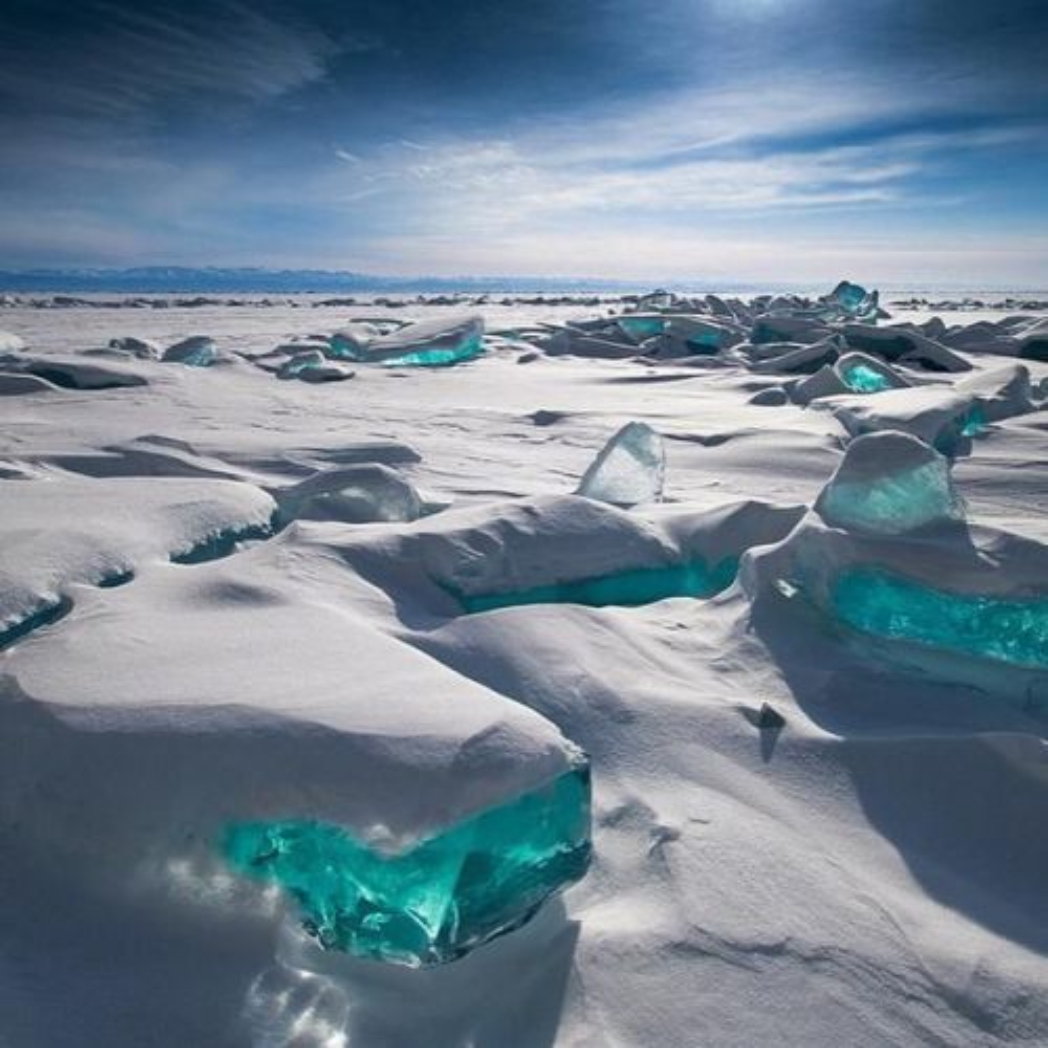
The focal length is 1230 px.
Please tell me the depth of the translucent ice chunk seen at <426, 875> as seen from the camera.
Estimated at 7.8 feet.
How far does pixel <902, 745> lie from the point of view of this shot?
Maybe 9.6 feet.
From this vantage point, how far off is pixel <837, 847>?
Maybe 8.7 feet.
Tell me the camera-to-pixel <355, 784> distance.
7.9 feet.
